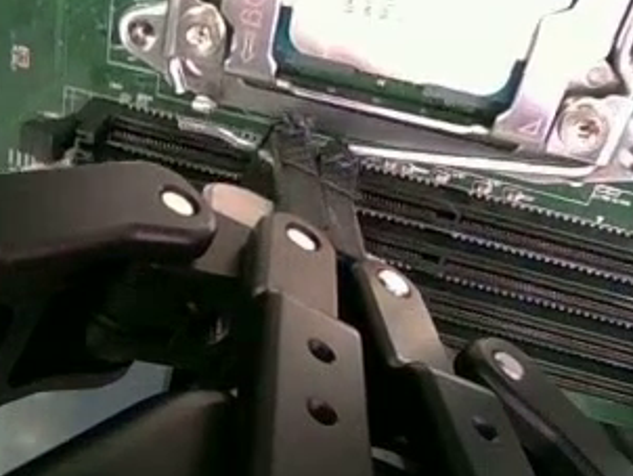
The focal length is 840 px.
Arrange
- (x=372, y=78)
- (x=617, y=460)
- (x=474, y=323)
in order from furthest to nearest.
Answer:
(x=474, y=323), (x=372, y=78), (x=617, y=460)

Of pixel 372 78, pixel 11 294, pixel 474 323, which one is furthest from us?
pixel 474 323

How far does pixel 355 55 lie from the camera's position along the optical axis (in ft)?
0.48

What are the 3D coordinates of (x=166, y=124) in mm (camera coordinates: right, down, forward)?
(-30, -22, 163)

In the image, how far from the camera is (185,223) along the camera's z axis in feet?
0.35

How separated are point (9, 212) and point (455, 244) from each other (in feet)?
0.33

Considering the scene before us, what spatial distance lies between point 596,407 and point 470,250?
0.158 ft

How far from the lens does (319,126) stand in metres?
0.16

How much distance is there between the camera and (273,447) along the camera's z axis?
0.07m

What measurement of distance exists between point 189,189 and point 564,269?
0.284 ft

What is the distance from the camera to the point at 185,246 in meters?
0.10

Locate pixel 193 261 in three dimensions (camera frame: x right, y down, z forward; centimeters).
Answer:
(-1.6, 0.3, 10.9)

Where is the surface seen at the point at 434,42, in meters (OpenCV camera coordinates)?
(0.020, -0.033, 0.143)

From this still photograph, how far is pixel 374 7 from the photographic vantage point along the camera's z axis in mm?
140

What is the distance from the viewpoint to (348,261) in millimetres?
127

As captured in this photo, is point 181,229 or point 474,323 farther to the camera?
point 474,323

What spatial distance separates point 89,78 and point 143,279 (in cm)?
7.4

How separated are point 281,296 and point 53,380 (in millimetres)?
32

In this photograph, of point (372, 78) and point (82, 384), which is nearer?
point (82, 384)

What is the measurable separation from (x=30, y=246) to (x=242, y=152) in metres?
0.08

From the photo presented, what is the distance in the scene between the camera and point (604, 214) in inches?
6.43

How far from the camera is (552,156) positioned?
0.511ft
